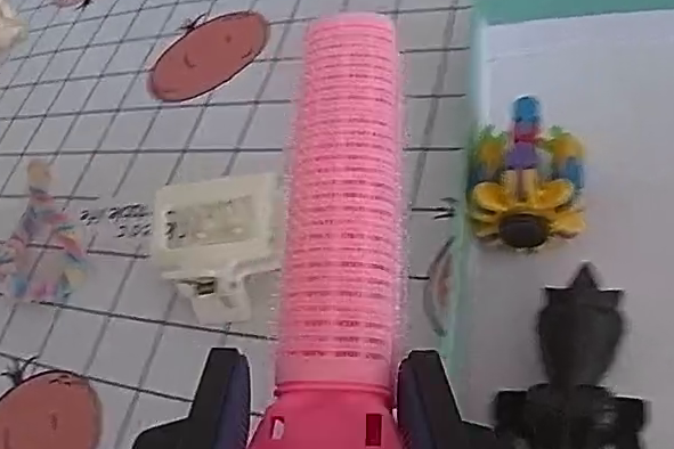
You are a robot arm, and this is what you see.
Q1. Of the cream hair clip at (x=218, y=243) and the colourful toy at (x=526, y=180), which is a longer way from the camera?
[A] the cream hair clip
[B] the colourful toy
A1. A

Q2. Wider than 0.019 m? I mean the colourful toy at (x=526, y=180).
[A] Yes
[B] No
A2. A

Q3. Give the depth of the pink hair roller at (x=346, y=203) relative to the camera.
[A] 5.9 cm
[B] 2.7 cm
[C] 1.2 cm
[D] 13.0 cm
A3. D

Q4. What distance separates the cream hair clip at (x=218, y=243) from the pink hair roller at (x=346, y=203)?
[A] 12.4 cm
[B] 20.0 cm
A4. A

